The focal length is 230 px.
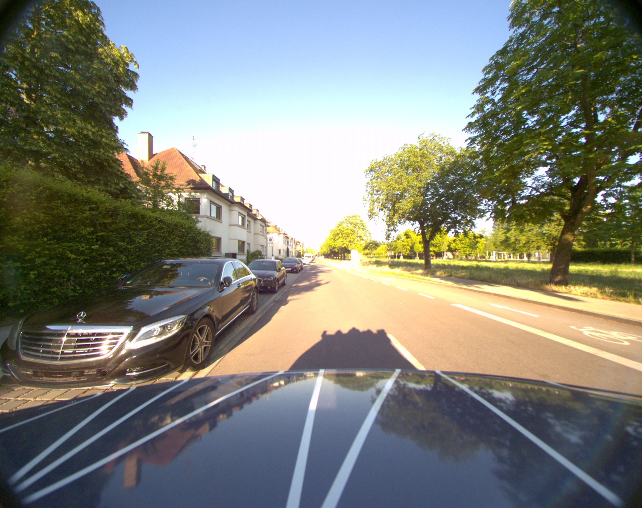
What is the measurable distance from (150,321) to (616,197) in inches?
590

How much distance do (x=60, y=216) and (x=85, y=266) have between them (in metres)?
1.45

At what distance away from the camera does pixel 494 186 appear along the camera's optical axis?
31.2ft

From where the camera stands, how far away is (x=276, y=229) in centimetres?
5135

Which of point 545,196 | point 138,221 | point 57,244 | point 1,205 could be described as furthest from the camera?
point 545,196

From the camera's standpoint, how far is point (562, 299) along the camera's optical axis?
7314 millimetres

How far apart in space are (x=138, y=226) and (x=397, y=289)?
418 inches

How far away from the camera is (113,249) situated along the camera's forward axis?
6441 mm

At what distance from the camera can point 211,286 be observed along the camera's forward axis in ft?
15.9

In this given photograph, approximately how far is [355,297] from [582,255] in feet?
149

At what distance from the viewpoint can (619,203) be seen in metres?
8.69

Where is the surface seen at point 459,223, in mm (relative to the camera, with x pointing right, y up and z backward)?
(9719, 2310, -15956)

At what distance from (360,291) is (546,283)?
756 cm

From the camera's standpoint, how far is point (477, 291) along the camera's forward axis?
916 centimetres

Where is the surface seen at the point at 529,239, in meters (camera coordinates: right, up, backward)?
(29.42, 2.38, -32.07)

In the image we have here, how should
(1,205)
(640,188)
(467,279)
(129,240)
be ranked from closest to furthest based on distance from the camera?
(1,205), (129,240), (640,188), (467,279)

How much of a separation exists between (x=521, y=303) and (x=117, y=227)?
476 inches

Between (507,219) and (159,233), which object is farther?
(507,219)

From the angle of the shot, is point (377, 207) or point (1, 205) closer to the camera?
point (1, 205)

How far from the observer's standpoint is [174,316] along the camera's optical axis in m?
2.89

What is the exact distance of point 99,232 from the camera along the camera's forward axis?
5.95 meters

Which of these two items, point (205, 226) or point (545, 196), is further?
point (205, 226)

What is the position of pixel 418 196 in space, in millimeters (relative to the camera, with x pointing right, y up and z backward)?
(7119, 4405, -16650)
